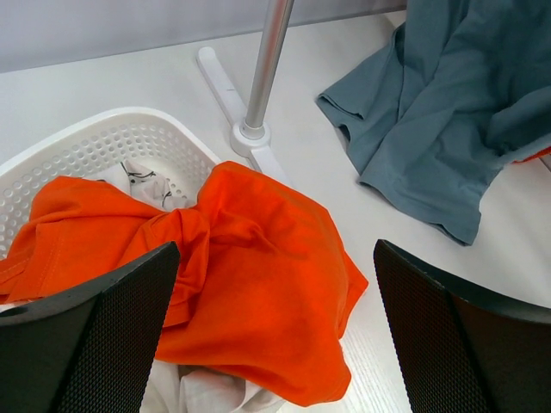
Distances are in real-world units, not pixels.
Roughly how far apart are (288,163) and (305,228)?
185 millimetres

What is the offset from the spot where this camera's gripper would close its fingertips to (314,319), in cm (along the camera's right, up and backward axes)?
(3.3, -7.9, -14.4)

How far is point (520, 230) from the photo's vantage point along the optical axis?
49.4 centimetres

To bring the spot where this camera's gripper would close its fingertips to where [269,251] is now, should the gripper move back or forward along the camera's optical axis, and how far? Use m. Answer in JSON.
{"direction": "forward", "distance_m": 0.156}

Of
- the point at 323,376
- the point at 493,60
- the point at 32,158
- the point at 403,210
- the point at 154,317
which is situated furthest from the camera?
the point at 493,60

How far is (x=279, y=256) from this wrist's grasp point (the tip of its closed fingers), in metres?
0.152

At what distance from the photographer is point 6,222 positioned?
1.150 feet

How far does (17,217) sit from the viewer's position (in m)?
0.363

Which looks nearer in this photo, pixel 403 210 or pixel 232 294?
pixel 232 294

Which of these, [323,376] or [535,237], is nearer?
[323,376]

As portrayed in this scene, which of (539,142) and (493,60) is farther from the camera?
(493,60)

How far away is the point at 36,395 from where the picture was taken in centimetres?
6.7

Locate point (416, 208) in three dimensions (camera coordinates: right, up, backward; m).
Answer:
(0.197, 0.001, -0.478)

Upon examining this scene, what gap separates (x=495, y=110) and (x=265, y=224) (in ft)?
1.478

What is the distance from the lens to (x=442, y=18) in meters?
0.541

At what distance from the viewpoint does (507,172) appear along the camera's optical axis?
1.780 ft

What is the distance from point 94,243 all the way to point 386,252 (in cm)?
25.5

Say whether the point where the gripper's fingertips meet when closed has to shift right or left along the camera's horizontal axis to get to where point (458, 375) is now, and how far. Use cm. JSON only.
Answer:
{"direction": "right", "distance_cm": 4.6}

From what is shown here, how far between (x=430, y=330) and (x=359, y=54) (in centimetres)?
63.0

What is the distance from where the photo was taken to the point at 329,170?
495 mm

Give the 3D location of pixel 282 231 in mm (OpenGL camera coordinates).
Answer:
(4, -21, -325)

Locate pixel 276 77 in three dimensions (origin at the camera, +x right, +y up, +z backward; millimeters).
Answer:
(-3, 223, -569)

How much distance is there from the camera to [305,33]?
0.631 m

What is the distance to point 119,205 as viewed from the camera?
308 millimetres

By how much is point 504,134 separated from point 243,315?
1.604ft

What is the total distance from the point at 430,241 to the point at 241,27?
0.495 metres

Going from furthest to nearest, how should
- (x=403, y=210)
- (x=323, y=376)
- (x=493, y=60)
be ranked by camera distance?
1. (x=493, y=60)
2. (x=403, y=210)
3. (x=323, y=376)
